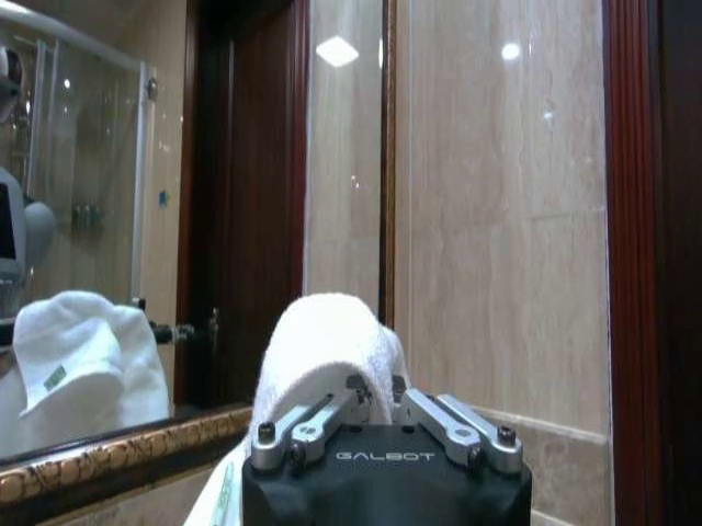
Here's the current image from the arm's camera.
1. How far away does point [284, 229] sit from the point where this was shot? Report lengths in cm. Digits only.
125.3
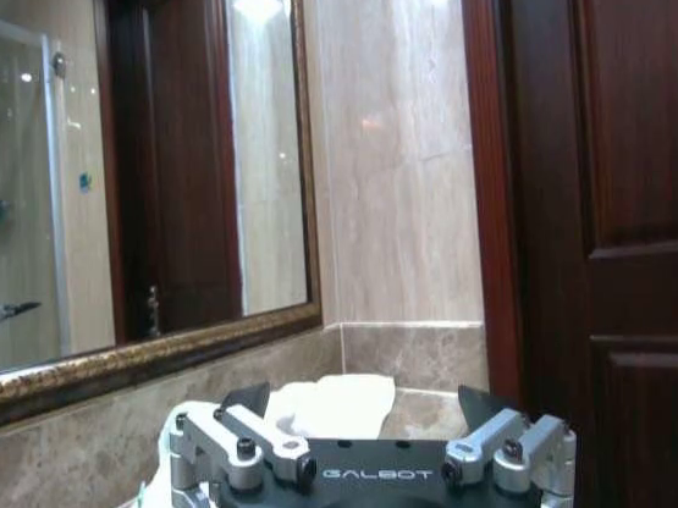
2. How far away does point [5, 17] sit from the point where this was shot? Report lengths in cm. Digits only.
202.1
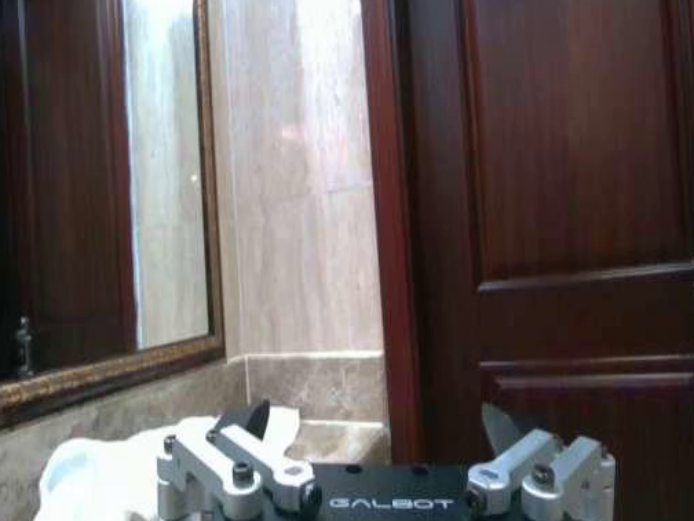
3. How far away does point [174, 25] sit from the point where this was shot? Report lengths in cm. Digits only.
124.7
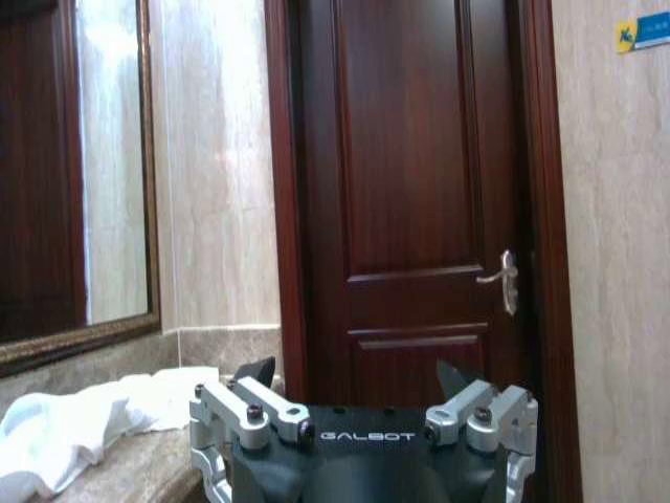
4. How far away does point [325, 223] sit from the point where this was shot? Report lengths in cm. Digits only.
115.6
